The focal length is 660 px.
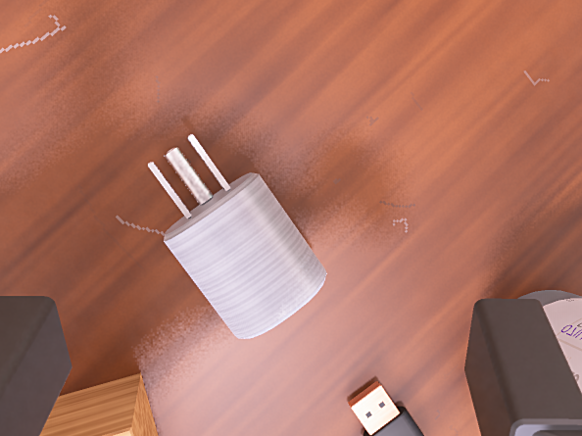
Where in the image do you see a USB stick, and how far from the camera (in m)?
(391, 433), 0.209 m

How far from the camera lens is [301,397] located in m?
0.211

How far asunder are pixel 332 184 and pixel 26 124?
9.1cm

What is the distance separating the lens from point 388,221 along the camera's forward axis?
0.692ft

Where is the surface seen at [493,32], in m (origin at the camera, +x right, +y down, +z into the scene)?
(0.066, -0.060, 0.212)

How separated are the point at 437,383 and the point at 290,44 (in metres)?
0.120

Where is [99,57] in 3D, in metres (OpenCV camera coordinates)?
(-0.055, -0.046, 0.192)

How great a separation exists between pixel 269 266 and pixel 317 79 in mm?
65

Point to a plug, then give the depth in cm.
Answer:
(240, 248), 17.0 cm

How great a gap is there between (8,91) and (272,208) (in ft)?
0.271

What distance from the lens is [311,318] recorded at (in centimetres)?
20.9

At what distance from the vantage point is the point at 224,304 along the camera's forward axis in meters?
0.176

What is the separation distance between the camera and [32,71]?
0.189 metres

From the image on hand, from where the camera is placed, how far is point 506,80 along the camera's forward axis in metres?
0.214

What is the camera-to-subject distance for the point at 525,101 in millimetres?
216

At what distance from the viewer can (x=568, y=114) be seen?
219 millimetres
